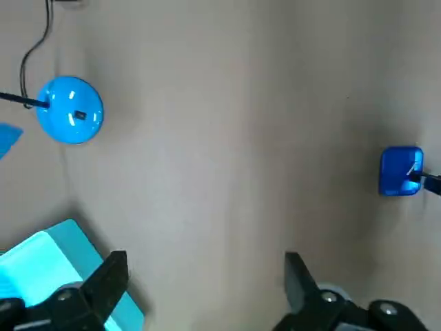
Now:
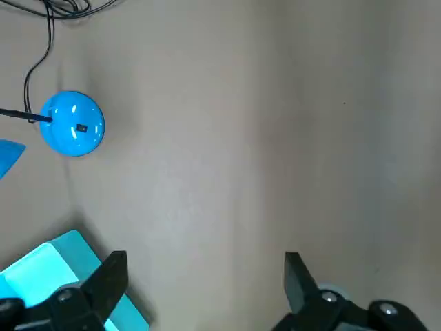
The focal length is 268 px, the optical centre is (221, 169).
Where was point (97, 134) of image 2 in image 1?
[95, 121]
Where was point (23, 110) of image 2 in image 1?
[20, 94]
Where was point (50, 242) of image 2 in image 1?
[46, 231]
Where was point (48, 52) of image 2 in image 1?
[46, 34]
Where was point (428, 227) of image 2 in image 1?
[427, 225]
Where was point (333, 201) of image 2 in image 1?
[334, 197]
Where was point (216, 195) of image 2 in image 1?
[215, 188]
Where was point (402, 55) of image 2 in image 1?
[410, 51]
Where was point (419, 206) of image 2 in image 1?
[419, 205]
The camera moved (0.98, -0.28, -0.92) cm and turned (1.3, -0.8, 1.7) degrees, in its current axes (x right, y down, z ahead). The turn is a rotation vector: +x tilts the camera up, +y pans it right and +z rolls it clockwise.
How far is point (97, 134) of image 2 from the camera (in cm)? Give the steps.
In image 1: (95, 121)
Lens distortion: small
Corrected for the turn = (95, 121) rotated by (-1.3, 0.8, -1.7) degrees = (99, 131)
Parallax in y = 131 - 134 = -3 px, too small to triangulate
Depth by eye: about 58.3 cm
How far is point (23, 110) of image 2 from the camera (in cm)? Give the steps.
In image 1: (20, 94)
Lens distortion: small
Corrected for the turn = (20, 94) rotated by (-1.3, 0.8, -1.7) degrees = (25, 107)
Parallax in y = 107 - 110 = -3 px, too small to triangulate
Depth by eye: about 58.9 cm
